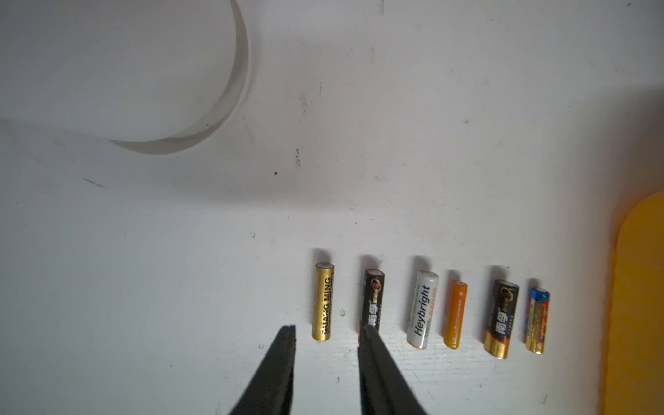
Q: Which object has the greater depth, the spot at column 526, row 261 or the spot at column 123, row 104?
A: spot at column 526, row 261
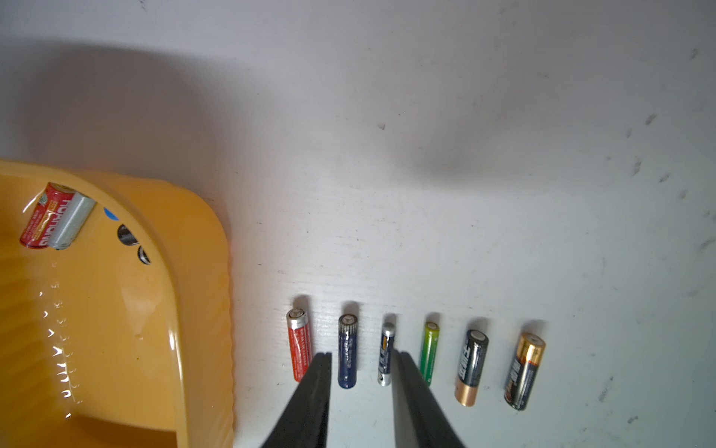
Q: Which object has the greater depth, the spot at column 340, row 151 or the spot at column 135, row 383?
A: spot at column 135, row 383
